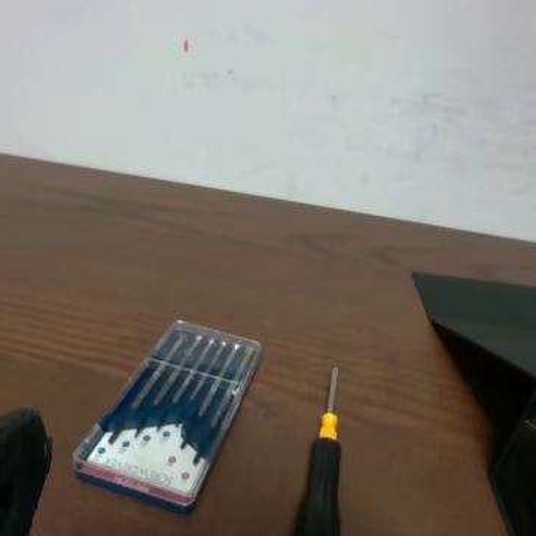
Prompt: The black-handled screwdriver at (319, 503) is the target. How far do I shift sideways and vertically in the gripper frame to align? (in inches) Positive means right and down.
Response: (0.7, 5.9)

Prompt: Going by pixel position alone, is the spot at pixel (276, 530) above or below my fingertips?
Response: below

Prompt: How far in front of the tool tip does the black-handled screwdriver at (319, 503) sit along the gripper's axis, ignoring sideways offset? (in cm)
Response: 10.3

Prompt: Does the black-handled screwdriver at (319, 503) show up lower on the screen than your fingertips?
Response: yes

